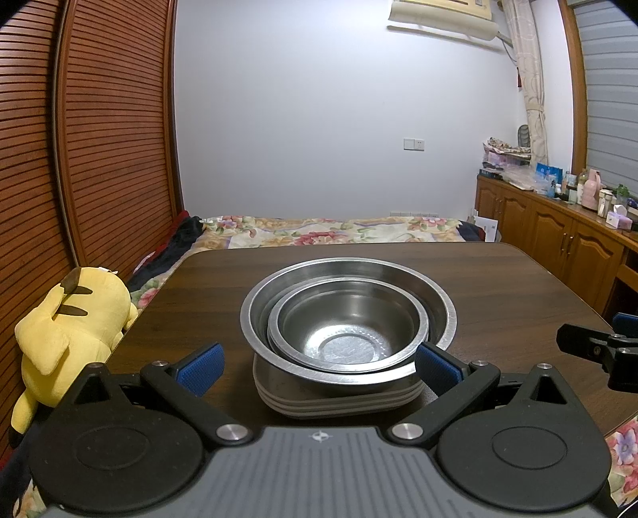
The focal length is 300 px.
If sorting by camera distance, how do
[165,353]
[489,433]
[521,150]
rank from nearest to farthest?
[489,433], [165,353], [521,150]

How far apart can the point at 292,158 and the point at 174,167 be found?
3.403 ft

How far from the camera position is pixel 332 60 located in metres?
1.74

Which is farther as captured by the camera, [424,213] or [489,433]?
[424,213]

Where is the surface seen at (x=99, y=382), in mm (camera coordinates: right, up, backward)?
(-75, -36, -74)

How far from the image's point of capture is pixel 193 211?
7.262 feet

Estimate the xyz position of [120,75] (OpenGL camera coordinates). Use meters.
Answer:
(-0.717, 0.707, -0.670)

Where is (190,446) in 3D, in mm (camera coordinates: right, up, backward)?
(-28, -36, -50)

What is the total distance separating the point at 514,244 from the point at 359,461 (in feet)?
6.76

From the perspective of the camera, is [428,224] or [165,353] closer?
[165,353]

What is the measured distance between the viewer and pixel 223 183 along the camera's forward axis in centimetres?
212.6

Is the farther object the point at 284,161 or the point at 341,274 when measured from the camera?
the point at 284,161

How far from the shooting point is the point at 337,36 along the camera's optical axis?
64.96 inches

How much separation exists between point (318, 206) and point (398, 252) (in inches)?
70.25

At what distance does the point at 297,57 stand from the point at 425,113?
104.4 centimetres

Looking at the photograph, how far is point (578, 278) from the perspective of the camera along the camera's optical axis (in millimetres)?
1069

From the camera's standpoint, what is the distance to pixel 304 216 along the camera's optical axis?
2.25m

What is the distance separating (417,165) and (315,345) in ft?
7.07

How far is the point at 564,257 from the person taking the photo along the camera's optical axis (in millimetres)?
1181

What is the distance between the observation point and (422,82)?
179.8 centimetres

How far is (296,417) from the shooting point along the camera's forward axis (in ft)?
0.69

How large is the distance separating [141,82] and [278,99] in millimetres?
1236

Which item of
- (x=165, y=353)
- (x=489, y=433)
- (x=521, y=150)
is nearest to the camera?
(x=489, y=433)
